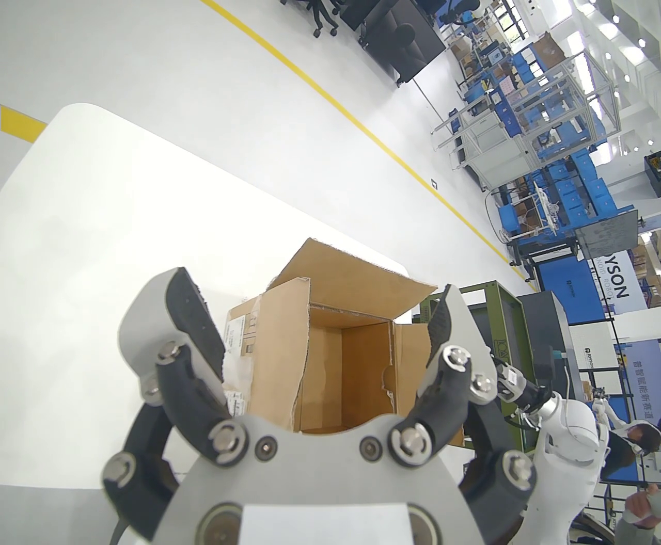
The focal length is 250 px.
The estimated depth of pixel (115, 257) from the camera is 391 mm.
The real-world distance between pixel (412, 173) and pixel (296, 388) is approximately 2902 mm.
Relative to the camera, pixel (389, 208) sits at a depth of 2187 mm.
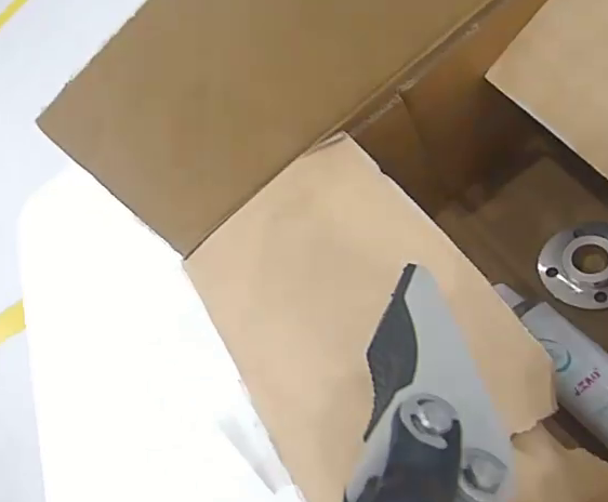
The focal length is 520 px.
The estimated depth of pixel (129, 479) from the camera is 461 mm.
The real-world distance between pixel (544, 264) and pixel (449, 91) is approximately 137 mm.
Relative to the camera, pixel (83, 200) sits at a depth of 587 mm.
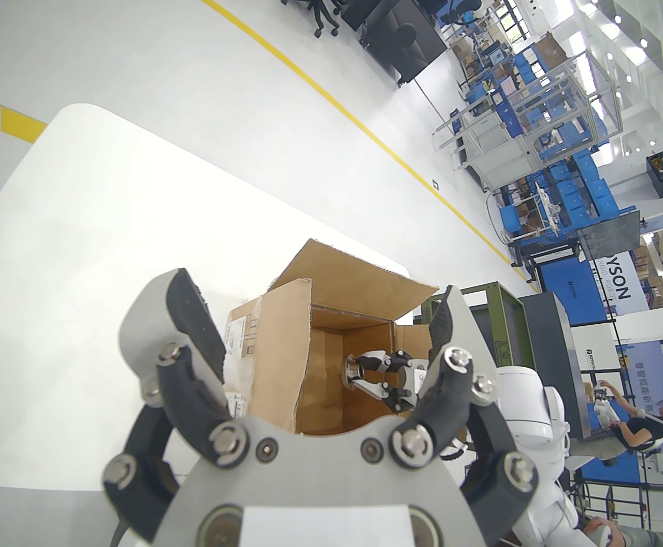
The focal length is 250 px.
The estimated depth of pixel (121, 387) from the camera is 354 mm.
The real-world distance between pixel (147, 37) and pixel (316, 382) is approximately 1794 mm.
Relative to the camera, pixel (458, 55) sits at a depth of 5627 mm.
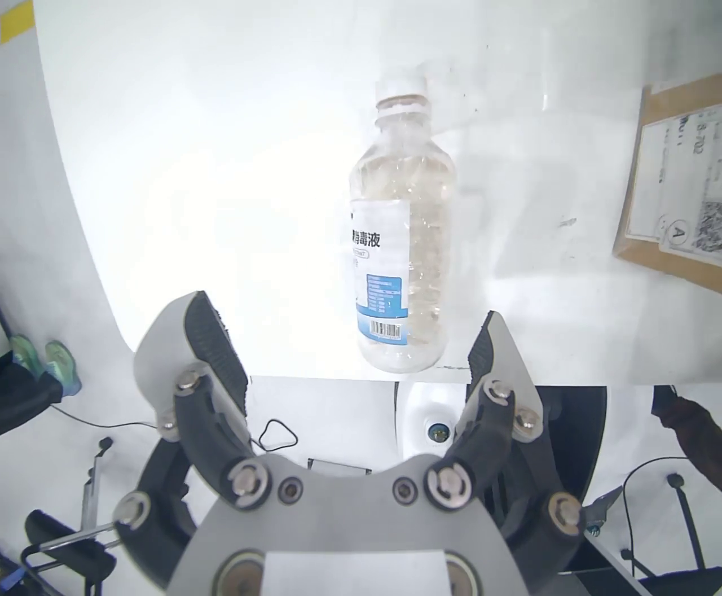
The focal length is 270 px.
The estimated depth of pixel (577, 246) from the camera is 200 mm.
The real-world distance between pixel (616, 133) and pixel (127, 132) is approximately 378 mm.
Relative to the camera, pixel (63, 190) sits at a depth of 891 mm.
